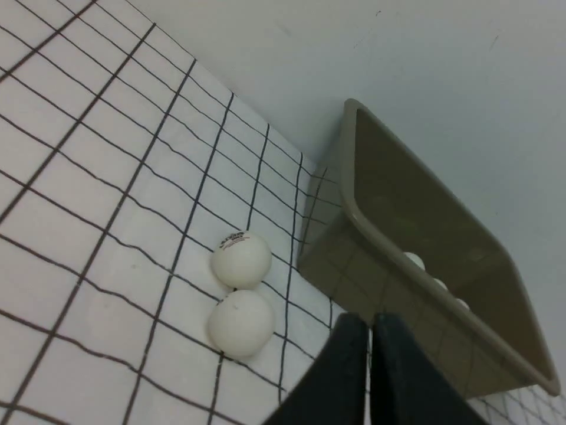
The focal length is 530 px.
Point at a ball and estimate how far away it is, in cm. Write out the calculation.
Position in the image: (242, 255)
Edges: (224, 283), (259, 237)
Apparent size = sqrt((259 - 224)^2 + (283 - 237)^2) = 58 px
Actual size ≈ 4.1 cm
Depth = focal length * actual size / apparent size = 530 * 4.1 / 58 = 37.5 cm
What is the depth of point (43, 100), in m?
0.357
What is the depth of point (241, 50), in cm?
54.6
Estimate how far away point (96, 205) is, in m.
0.340
